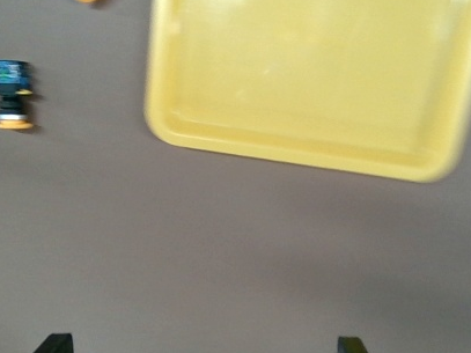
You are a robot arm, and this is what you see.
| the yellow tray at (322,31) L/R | right |
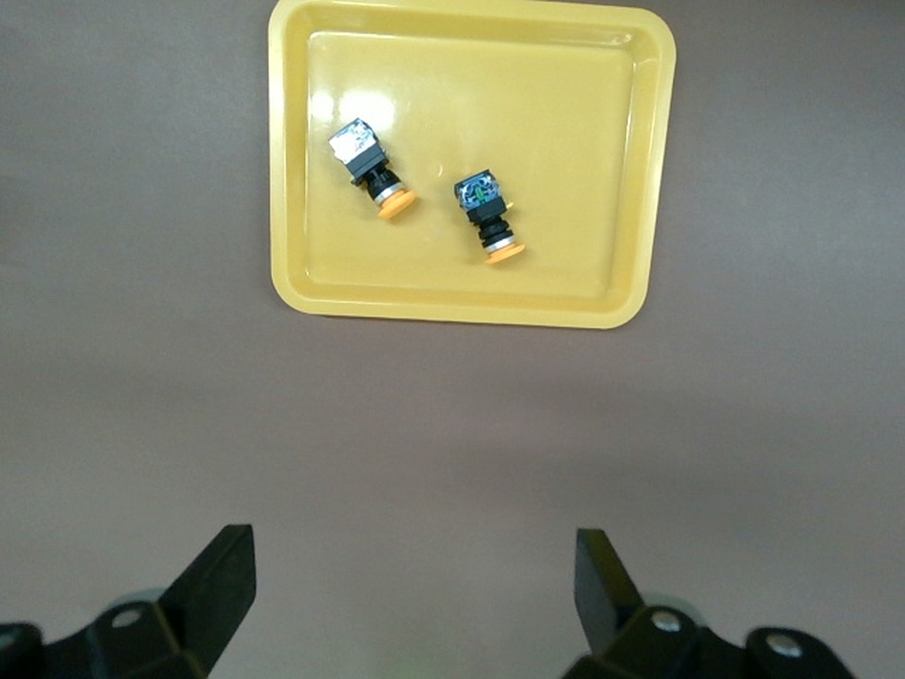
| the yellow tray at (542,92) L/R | right |
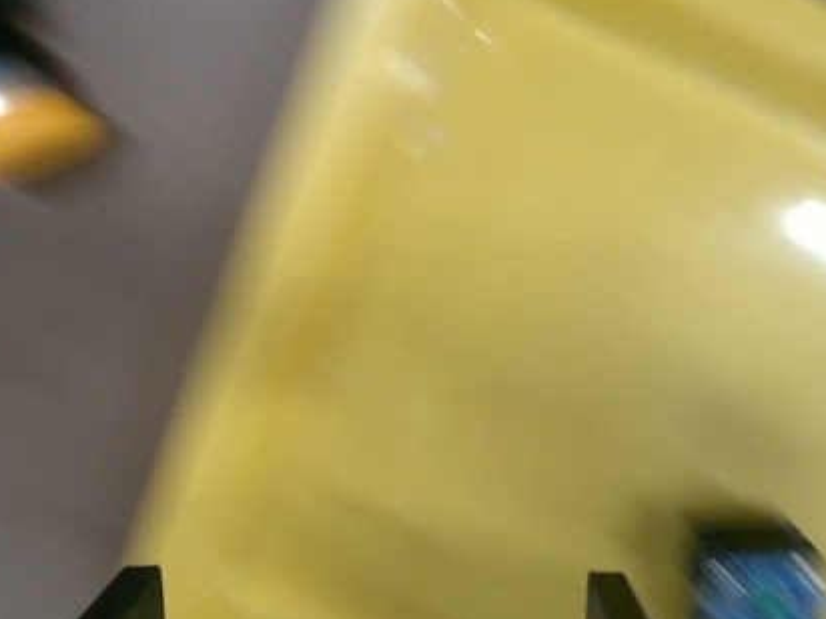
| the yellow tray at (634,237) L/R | right |
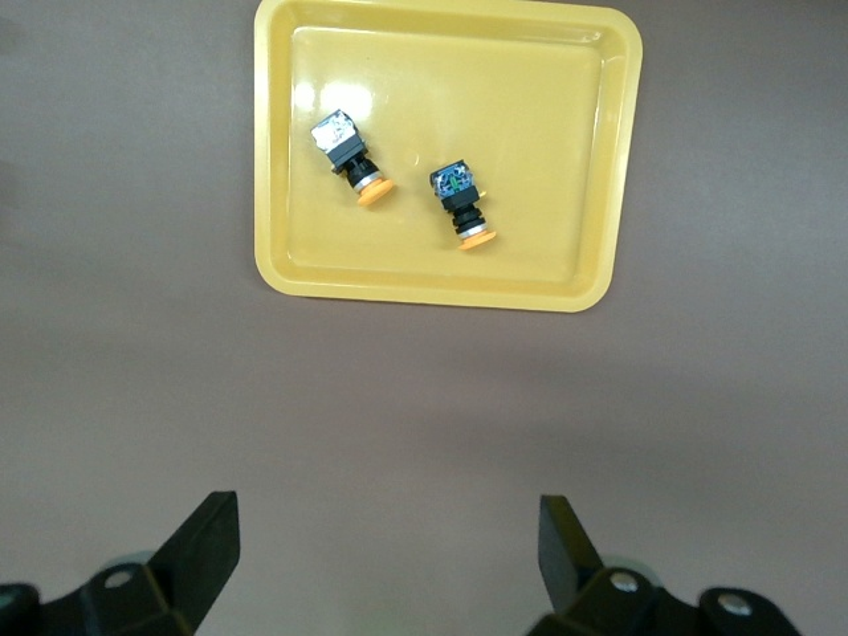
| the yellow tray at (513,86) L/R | right |
